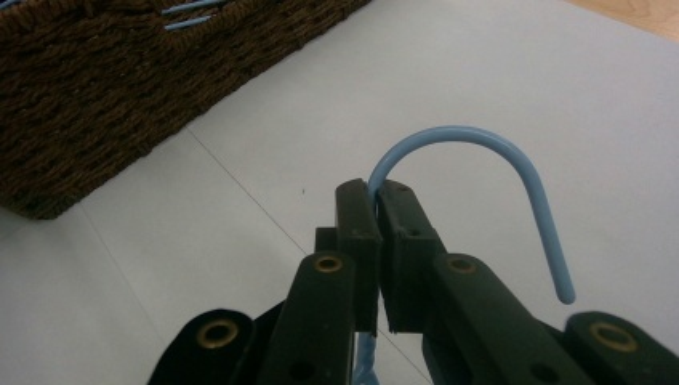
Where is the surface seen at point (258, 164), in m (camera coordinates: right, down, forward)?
(-0.056, -0.020, 0.246)

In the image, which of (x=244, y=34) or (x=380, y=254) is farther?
(x=244, y=34)

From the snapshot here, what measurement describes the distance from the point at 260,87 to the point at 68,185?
0.501 ft

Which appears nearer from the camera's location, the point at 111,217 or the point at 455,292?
the point at 455,292

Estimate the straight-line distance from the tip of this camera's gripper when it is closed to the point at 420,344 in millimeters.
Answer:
102

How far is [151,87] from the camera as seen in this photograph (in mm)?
237

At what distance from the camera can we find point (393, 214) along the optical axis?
8.5cm

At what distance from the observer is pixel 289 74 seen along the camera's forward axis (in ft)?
0.941

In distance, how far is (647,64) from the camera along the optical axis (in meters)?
0.247

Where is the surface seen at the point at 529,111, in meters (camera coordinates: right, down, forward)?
(0.133, -0.057, 0.240)

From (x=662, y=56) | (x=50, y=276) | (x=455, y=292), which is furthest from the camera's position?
(x=662, y=56)

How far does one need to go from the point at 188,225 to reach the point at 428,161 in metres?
0.165

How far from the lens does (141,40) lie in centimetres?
20.8

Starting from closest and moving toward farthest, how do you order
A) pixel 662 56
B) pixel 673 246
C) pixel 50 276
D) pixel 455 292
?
pixel 455 292
pixel 673 246
pixel 50 276
pixel 662 56

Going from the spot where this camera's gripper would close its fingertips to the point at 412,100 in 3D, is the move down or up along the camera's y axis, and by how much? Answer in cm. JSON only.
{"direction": "up", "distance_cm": 7.7}

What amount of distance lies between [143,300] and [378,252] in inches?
7.43

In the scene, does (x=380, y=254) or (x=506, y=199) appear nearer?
(x=380, y=254)

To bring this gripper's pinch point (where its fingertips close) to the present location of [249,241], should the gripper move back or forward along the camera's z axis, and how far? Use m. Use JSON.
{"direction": "forward", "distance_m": 0.106}

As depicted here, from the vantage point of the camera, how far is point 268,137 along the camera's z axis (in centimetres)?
25.7

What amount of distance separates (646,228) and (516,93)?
11.6cm

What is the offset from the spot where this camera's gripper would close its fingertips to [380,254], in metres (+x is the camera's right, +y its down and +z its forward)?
(0.000, 0.005, -0.035)

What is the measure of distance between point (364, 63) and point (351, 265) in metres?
0.244

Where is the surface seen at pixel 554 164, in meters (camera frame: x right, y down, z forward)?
(0.137, -0.018, 0.219)

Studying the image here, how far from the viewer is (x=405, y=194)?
95mm

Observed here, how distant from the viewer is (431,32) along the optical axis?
29.0 centimetres

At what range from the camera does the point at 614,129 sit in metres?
0.225

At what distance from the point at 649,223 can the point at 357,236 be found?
206mm
